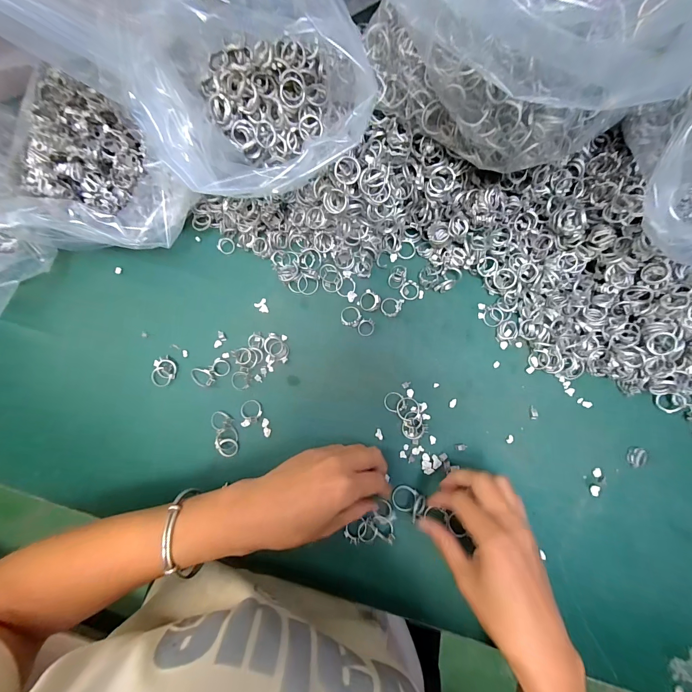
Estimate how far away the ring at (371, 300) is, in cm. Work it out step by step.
Edge pixels: (360, 295), (379, 307)
True span ≈ 2.3 cm
Span in the image = √((379 − 360)² + (307 − 295)²) = 22 px
Focal length ≈ 330 px
Depth = focal length × true span / span in the image = 330 × 2.3 / 22 = 34.5 cm
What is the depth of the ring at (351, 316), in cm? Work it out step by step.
Edge pixels: (352, 305), (352, 327)
True span ≈ 2.3 cm
Span in the image = 327 − 305 = 22 px
Depth = focal length × true span / span in the image = 330 × 2.3 / 22 = 34.5 cm
